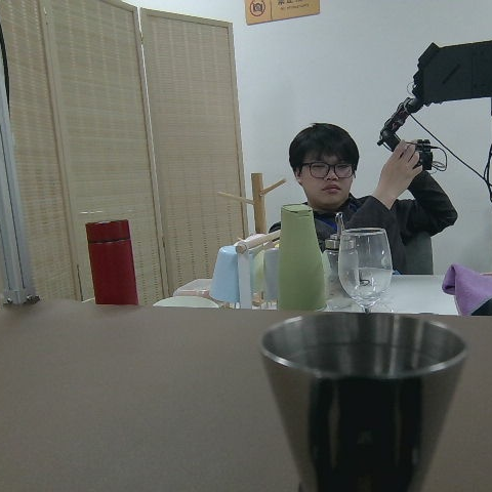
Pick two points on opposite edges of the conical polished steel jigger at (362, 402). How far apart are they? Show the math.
Real span ≈ 7.3 cm
Opposite edges: (277, 402), (448, 402)
Span in pixels = 448 - 277 = 171 px
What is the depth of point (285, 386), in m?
0.200
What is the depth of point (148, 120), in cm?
182.3
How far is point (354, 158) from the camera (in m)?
1.428
